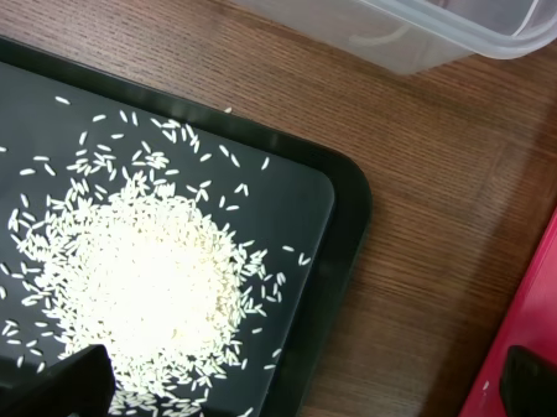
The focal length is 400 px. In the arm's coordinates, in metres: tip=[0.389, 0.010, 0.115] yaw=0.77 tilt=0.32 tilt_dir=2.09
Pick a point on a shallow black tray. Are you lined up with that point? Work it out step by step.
Shallow black tray: at (349, 217)
Spot straight below the gripper: (289, 252)
Offset right in the image ≈ 0.032 m
Offset up in the image ≈ 0.020 m
Image right, in the arm's axes = (cos(yaw), sin(yaw)) = (cos(0.77), sin(0.77)) = (0.718, 0.696)
Image up, in the arm's axes = (-sin(yaw), cos(yaw)) = (-0.696, 0.718)
Move = offset right × image right + offset up × image up = 0.032 × (0.718, 0.696) + 0.020 × (-0.696, 0.718) = (0.009, 0.037) m
Goal = tip + move = (0.389, 0.010) + (0.009, 0.037) = (0.398, 0.047) m
Length of the move = √(0.009² + 0.037²) = 0.038 m
Lined up (within 0.02 m)? 0.038 ≥ 0.02, so no
